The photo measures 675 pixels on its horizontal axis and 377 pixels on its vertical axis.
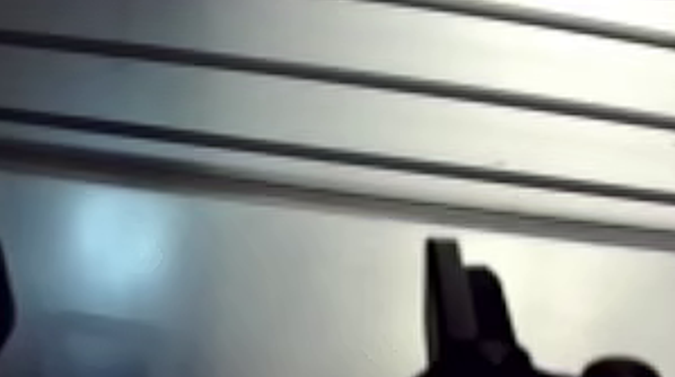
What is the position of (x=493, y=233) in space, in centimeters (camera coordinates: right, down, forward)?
(9.3, 2.7, 51.3)

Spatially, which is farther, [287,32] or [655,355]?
[655,355]

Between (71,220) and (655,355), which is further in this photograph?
(655,355)

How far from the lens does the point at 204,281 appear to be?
0.536 metres

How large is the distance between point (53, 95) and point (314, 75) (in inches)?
6.08

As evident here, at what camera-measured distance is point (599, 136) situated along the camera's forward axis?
0.487 metres

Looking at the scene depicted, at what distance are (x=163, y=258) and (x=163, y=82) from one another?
11.4 centimetres

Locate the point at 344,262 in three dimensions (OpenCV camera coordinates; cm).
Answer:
(0.4, 4.5, 52.8)

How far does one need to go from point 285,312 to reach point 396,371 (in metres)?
0.088

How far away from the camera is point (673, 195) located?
511 mm

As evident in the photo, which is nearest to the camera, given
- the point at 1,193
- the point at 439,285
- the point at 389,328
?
the point at 439,285

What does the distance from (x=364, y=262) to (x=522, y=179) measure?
0.108 m

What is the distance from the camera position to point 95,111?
0.489 meters

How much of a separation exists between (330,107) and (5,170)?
0.201 m

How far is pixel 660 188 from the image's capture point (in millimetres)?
503

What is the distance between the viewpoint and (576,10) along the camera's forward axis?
1.470ft

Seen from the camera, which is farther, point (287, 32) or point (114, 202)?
point (114, 202)

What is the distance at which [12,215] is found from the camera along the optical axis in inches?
20.27

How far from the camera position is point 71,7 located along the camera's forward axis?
45.7 centimetres

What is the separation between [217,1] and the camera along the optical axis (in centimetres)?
45.4

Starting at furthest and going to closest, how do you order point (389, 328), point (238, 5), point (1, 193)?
point (389, 328)
point (1, 193)
point (238, 5)

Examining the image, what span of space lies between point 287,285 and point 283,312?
0.023 m

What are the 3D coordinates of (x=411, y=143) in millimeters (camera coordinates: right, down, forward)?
(42, -26, 493)
